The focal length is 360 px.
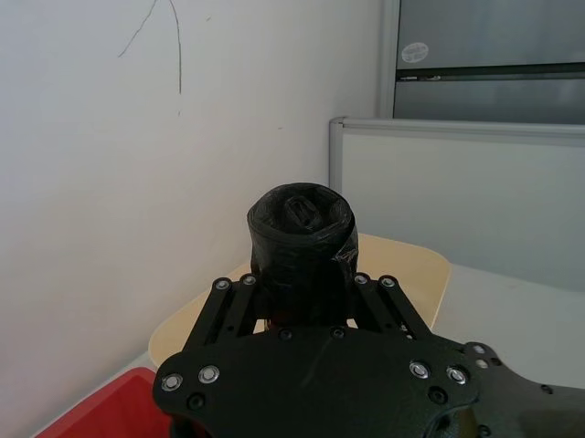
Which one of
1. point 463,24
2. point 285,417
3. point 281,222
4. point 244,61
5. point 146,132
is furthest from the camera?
point 463,24

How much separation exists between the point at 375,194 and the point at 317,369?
80.7 centimetres

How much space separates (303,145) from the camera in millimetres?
793

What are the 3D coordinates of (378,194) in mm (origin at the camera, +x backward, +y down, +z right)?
(-876, -62, 212)

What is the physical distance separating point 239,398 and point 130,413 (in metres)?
0.30

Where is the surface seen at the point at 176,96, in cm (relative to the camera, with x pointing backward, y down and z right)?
(-46.5, -16.2, -14.9)

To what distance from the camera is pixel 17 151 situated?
32.2 cm

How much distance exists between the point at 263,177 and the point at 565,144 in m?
0.56

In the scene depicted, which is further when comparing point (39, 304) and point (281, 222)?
point (39, 304)

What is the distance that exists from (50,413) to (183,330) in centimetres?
15.5

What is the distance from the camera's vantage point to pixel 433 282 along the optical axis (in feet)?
2.00

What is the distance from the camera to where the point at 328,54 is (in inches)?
32.33

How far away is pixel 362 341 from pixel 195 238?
1.530ft

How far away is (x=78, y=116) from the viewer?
36.5cm

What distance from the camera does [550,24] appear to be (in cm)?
88.1

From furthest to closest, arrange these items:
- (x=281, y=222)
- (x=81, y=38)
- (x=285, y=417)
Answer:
(x=81, y=38) > (x=281, y=222) > (x=285, y=417)

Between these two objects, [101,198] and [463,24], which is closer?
[101,198]

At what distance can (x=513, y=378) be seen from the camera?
0.17 m

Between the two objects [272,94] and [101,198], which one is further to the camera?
[272,94]

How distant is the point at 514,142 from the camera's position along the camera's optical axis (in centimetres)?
70.6

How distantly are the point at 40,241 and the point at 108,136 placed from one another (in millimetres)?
131

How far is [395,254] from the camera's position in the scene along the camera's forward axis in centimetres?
64.6

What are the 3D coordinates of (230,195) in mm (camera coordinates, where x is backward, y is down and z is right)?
(-606, -42, -102)
